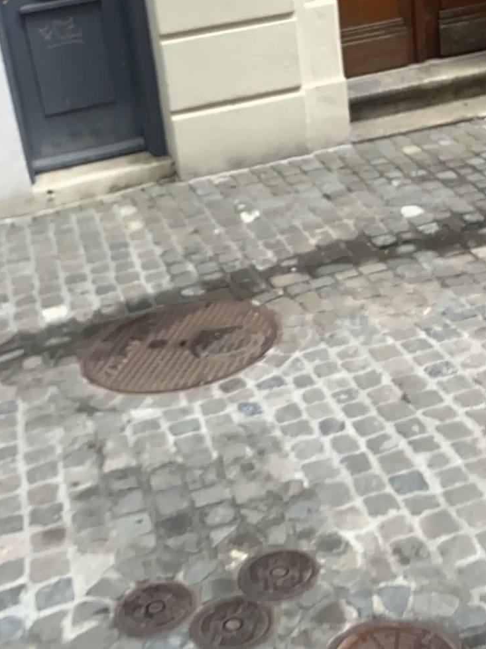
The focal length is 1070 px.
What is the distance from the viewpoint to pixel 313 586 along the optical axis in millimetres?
2484

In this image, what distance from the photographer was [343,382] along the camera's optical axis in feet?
11.0

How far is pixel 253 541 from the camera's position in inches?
105

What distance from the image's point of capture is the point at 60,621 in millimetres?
2512

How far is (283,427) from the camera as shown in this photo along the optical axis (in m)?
3.15

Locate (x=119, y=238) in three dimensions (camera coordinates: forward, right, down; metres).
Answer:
(4.71, -0.55, -0.38)

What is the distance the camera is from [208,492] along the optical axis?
2.90m

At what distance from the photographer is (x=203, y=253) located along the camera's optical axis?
176 inches

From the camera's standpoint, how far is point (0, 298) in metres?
4.36

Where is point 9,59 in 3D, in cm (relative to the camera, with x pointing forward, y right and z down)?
(486, -108, -122)

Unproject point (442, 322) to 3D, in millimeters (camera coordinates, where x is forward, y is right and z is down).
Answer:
(3589, 670, -5)

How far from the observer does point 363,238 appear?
4.35 m
